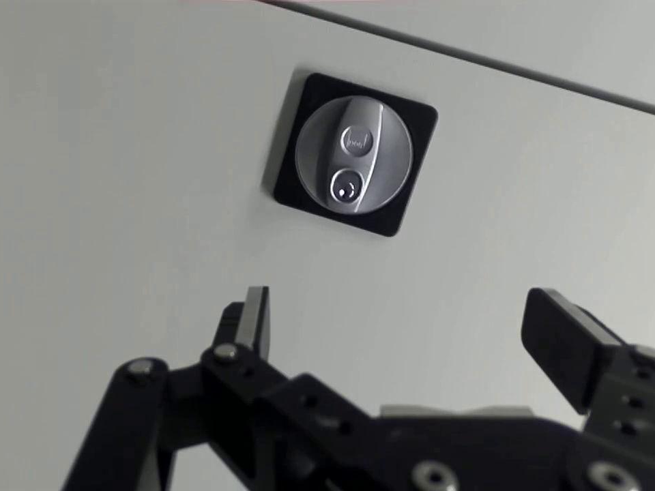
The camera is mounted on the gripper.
### What's the square black backplate's width (cm)? Leave out the unit.
9

